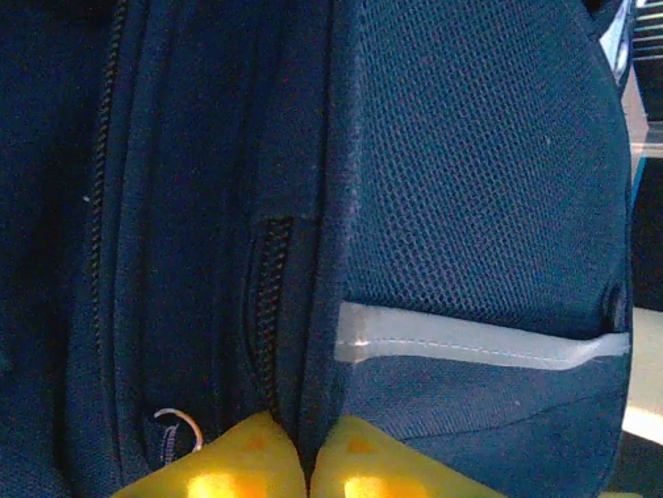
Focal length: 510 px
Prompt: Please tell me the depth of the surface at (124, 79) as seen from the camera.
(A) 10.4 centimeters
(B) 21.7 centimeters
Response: A

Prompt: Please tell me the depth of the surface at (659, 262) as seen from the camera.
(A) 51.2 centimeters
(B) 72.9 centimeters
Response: B

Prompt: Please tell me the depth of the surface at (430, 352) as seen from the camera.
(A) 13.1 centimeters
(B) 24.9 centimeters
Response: A

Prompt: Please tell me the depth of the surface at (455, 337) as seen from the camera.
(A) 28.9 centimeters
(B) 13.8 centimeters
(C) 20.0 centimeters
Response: B

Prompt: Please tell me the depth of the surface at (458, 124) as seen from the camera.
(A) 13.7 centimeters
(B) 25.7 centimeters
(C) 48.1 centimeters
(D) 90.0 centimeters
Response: A

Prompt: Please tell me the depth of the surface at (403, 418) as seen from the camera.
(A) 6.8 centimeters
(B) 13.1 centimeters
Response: B

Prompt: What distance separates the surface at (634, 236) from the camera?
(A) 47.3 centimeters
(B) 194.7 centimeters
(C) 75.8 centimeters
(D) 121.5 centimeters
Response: C

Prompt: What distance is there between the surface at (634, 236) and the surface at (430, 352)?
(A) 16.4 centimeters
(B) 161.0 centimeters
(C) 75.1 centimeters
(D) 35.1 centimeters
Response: C

